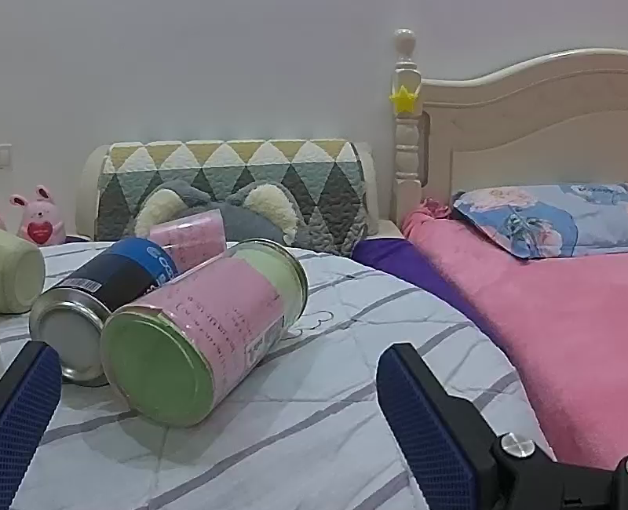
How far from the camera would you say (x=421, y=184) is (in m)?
1.333

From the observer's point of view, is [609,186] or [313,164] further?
[609,186]

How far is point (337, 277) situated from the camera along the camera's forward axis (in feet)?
1.460

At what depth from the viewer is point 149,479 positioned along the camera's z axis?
18.3 centimetres

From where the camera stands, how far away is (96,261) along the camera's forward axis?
289mm

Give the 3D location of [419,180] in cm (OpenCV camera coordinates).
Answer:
(29.9, -20.3, 132.5)

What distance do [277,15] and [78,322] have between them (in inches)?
46.11

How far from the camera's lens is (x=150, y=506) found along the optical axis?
0.168 m

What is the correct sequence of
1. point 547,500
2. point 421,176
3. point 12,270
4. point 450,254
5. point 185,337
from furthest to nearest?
point 421,176 > point 450,254 > point 12,270 > point 185,337 > point 547,500

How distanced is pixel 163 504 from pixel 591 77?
5.294 ft

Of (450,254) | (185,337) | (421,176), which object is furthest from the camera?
(421,176)

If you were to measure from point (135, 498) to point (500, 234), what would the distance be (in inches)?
40.15

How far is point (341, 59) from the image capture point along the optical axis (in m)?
1.242

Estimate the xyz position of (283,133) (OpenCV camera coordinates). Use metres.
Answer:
(-0.077, -0.328, 1.290)

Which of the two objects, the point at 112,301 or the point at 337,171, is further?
the point at 337,171

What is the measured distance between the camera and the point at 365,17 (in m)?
1.212

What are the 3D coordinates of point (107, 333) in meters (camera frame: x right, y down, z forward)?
(-0.100, 0.040, 0.220)

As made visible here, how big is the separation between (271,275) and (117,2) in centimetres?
122.2

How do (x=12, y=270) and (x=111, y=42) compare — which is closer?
(x=12, y=270)

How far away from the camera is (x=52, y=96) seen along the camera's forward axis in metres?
1.204

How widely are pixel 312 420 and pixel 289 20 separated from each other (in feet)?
3.941

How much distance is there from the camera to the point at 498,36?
1.257 m

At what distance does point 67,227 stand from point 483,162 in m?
1.169
